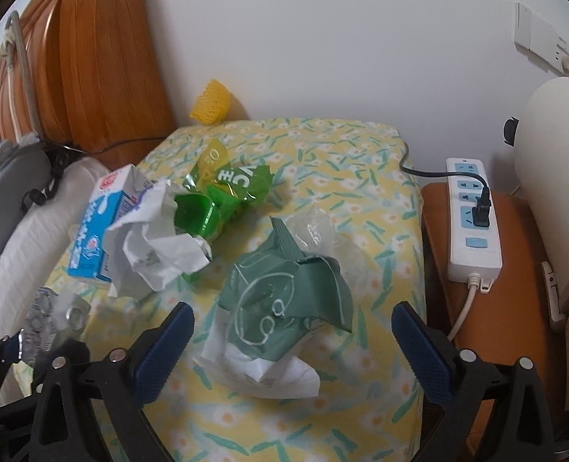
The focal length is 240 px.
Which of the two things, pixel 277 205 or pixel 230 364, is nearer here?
pixel 230 364

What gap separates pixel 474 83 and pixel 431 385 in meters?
0.428

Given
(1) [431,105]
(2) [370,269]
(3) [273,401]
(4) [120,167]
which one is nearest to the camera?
(3) [273,401]

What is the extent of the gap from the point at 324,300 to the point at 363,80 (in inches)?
14.17

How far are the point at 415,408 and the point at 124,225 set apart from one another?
215mm

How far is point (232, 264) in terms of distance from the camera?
18.9cm

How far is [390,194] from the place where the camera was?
8.72 inches

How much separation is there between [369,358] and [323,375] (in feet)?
0.098

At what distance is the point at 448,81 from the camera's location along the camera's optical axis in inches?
10.30

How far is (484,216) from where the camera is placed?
18.9cm

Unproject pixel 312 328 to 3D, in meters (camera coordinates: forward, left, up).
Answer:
(0.099, -0.012, -0.042)

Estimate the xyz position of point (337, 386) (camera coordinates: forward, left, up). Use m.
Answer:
(0.119, -0.030, -0.091)

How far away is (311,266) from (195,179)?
197mm

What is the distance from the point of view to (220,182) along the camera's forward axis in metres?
0.215

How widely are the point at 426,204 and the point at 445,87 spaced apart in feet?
0.664

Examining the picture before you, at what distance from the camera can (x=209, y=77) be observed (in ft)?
1.175

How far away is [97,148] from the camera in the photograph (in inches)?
12.01

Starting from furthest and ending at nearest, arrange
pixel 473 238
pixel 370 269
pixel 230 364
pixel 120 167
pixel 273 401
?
pixel 120 167 > pixel 473 238 > pixel 370 269 > pixel 273 401 > pixel 230 364

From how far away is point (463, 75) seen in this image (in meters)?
0.242

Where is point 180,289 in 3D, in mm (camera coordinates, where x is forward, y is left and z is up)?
(178, 83, -46)

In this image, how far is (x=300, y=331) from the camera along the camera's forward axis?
9.5 centimetres

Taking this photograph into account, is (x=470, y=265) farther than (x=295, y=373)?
Yes
